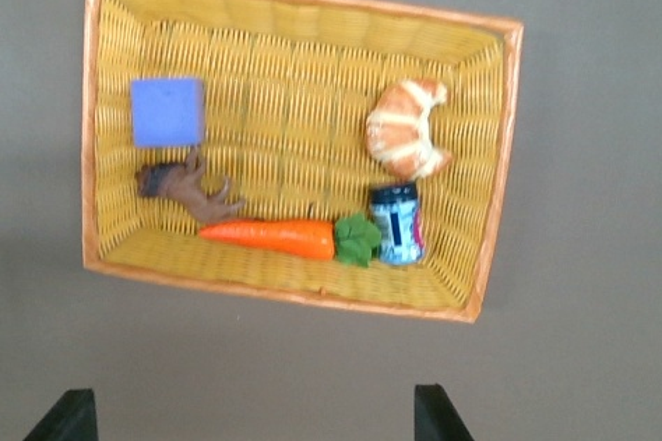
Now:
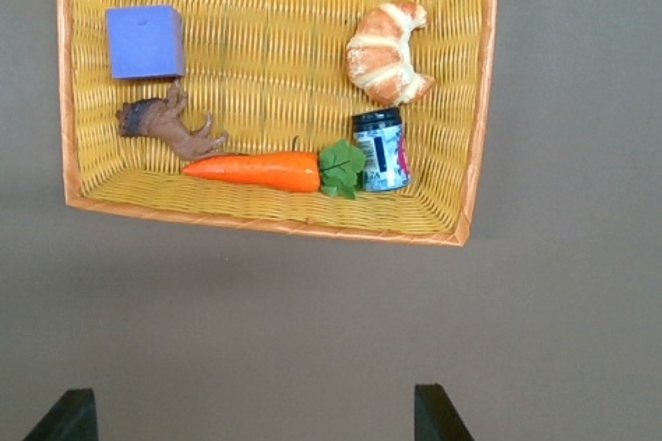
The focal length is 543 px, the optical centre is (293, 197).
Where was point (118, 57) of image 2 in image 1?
[140, 127]
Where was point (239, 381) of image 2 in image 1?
[246, 438]
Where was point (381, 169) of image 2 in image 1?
[396, 243]
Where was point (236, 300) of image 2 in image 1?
[246, 359]
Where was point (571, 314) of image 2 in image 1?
[579, 387]
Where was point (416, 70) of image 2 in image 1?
[435, 145]
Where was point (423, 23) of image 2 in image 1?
[444, 100]
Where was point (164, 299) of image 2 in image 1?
[174, 355]
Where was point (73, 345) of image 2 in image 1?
hidden
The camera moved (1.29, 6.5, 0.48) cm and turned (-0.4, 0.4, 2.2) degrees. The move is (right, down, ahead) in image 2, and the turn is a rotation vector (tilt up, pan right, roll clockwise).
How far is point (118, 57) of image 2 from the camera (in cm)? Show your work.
In image 1: (140, 127)
Lens distortion: small
Without the rotation = (140, 127) rotated by (0.4, -0.4, -2.2) degrees = (133, 129)
Parallax in y = 129 - 57 = 72 px
Pixels from centre = 129 - 197 = -68 px
Depth = (focal length * move down - pixels from centre * move ahead) / parallax = (543 * 6.5 - (-68) * 0.48) / 72 = (3529.5 - (-32.64)) / 72 = 3562.14 / 72 = 49.5 cm
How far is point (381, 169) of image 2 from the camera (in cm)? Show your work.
In image 1: (396, 243)
Lens distortion: small
Without the rotation = (396, 243) rotated by (0.4, -0.4, -2.2) degrees = (394, 235)
Parallax in y = 235 - 169 = 66 px
Pixels from centre = 235 - 197 = 38 px
Depth = (focal length * move down - pixels from centre * move ahead) / parallax = (543 * 6.5 - 38 * 0.48) / 66 = (3529.5 - 18.24) / 66 = 3511.26 / 66 = 53.2 cm
